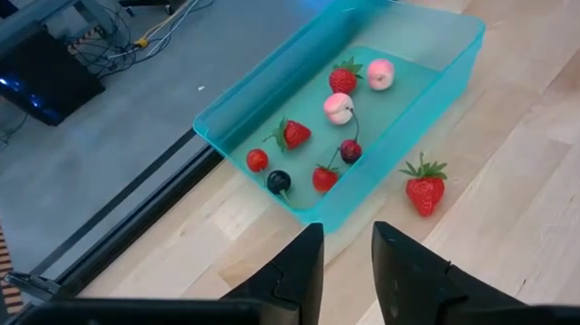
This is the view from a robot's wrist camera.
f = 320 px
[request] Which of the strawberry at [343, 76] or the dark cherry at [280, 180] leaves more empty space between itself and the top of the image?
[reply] the dark cherry
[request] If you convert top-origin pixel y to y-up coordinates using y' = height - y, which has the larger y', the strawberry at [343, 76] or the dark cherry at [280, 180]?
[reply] the strawberry
